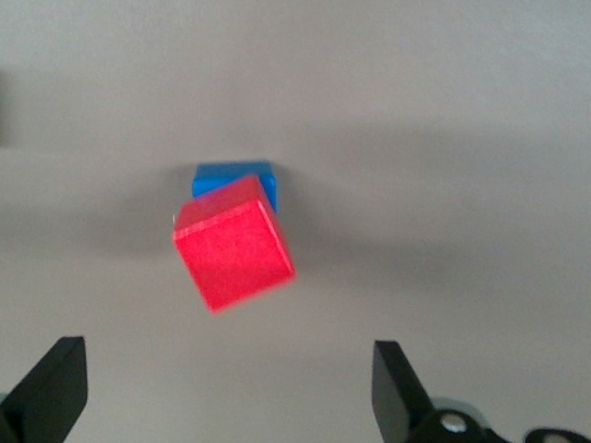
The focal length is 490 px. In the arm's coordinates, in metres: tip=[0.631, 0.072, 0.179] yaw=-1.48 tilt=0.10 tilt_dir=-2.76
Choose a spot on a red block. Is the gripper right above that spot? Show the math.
Red block: at (229, 235)
Spot straight below the gripper: (239, 250)
Error right in the image ≈ -0.005 m
Error up in the image ≈ 0.009 m
Image right, in the arm's axes = (cos(yaw), sin(yaw)) = (cos(-1.48), sin(-1.48)) = (0.091, -0.996)
Image up, in the arm's axes = (-sin(yaw), cos(yaw)) = (0.996, 0.091)
Move = error right · image right + error up · image up = -0.005 · (0.091, -0.996) + 0.009 · (0.996, 0.091) = (0.009, 0.006) m
Target = tip + move = (0.631, 0.072) + (0.009, 0.006) = (0.640, 0.078) m
Distance to move = √(0.009² + 0.006²) = 0.011 m
Lined up (within 0.02 m)? 0.011 < 0.02, so yes
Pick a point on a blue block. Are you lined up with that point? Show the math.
Blue block: at (211, 176)
Spot straight below the gripper: (239, 250)
Error right in the image ≈ -0.017 m
Error up in the image ≈ 0.029 m
Image right, in the arm's axes = (cos(yaw), sin(yaw)) = (cos(-1.48), sin(-1.48)) = (0.091, -0.996)
Image up, in the arm's axes = (-sin(yaw), cos(yaw)) = (0.996, 0.091)
Move = error right · image right + error up · image up = -0.017 · (0.091, -0.996) + 0.029 · (0.996, 0.091) = (0.027, 0.020) m
Target = tip + move = (0.631, 0.072) + (0.027, 0.020) = (0.658, 0.092) m
Distance to move = √(0.027² + 0.020²) = 0.034 m
Lined up (within 0.02 m)? 0.034 ≥ 0.02, so no
